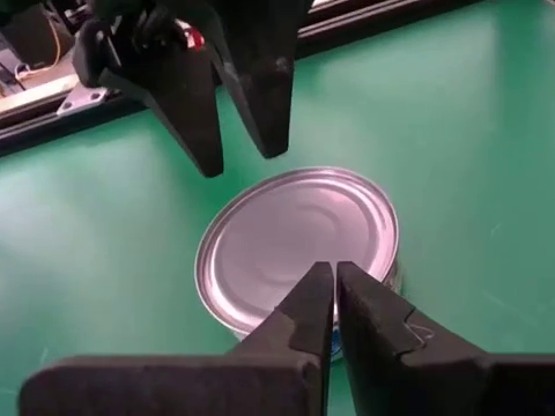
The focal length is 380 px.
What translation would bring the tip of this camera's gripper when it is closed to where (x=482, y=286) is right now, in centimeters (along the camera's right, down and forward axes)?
(6.7, 1.2, 3.8)

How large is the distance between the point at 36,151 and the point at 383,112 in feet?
1.068

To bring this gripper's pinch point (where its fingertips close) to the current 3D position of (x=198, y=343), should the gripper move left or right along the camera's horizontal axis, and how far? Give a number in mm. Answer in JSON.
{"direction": "left", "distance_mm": 53}

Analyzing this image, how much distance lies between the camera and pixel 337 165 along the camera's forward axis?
22.4 cm

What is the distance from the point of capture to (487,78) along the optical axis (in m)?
0.239

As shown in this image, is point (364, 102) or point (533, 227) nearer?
point (533, 227)

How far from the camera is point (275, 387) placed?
35mm

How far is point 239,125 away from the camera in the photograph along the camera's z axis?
29.1 centimetres

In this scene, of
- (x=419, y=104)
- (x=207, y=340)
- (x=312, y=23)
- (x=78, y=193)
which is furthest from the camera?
(x=312, y=23)

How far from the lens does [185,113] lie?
20.4 centimetres

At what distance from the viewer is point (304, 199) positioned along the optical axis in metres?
0.150

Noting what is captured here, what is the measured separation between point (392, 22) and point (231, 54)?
0.247 metres

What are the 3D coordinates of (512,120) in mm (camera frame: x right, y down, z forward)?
(134, -50, 205)

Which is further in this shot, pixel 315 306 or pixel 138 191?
pixel 138 191

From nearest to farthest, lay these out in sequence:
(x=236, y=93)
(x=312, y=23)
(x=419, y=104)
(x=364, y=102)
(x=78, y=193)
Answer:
(x=236, y=93) < (x=419, y=104) < (x=364, y=102) < (x=78, y=193) < (x=312, y=23)

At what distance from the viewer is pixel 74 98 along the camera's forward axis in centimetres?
37.9

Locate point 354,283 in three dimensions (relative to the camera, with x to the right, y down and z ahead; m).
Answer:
(0.018, 0.018, 0.087)

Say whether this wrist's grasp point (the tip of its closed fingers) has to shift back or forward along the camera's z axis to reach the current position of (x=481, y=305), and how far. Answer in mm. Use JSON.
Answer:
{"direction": "forward", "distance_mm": 33}

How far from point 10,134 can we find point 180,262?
28.4 cm

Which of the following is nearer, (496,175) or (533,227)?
(533,227)

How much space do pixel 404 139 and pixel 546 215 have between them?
89 mm

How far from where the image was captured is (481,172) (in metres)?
0.186

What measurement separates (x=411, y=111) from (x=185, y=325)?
0.186m

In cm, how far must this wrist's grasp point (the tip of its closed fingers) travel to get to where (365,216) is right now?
3.7

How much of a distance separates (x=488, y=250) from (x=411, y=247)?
0.107 ft

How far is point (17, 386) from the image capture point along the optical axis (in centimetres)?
18.7

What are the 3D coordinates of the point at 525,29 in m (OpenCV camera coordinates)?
(0.182, -0.132, 0.263)
